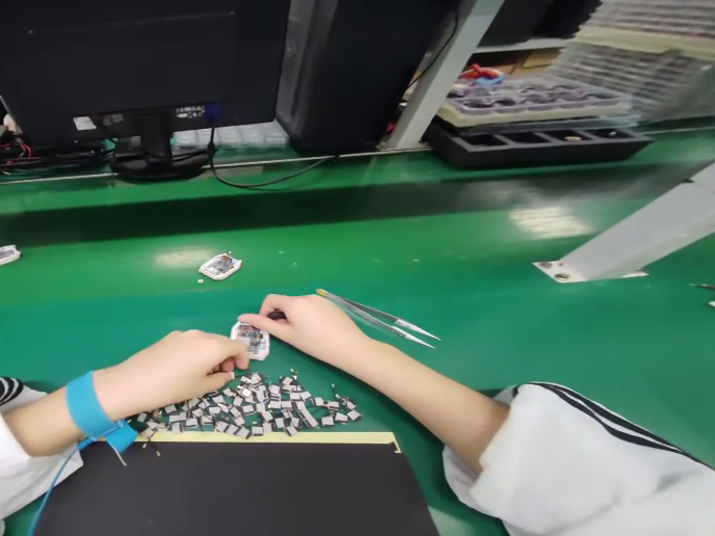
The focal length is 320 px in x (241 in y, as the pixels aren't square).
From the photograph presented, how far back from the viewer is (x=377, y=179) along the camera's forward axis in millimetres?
758

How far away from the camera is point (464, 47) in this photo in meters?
0.610

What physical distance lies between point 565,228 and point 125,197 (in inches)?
27.64

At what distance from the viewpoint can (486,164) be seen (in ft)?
2.435

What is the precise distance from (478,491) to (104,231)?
777 mm

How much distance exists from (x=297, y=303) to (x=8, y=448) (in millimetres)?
250

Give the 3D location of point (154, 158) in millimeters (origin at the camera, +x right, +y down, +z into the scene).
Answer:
(-348, -279, 522)

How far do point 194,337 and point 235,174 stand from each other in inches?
20.86

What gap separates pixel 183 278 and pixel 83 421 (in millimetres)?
236

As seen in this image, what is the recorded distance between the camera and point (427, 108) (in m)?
0.683

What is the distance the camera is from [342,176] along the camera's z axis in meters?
0.703

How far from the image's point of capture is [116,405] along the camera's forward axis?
160 mm

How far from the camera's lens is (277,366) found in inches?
11.67

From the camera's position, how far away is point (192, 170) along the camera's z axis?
567mm

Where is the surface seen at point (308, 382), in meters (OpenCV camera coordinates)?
(-0.038, 0.133, 0.297)

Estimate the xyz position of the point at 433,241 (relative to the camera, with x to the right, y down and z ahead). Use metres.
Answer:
(0.089, -0.047, 0.534)

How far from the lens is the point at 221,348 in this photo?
22.4cm
